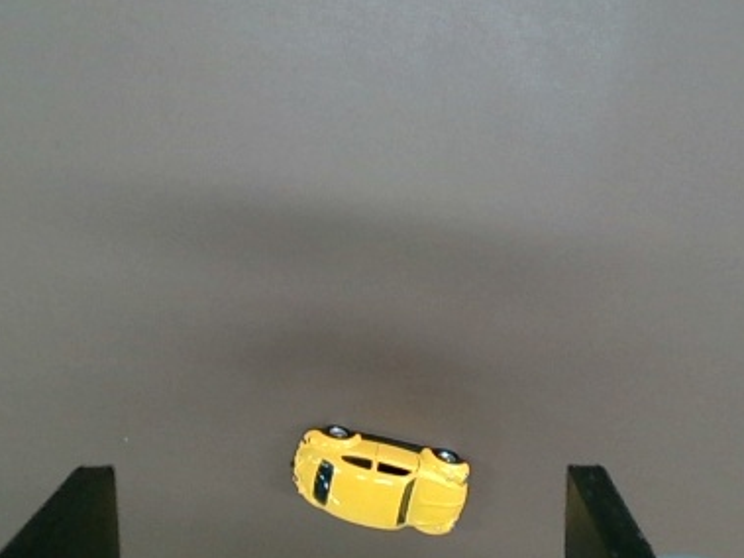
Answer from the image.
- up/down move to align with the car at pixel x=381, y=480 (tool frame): down by 126 millimeters
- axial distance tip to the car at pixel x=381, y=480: 262 millimeters
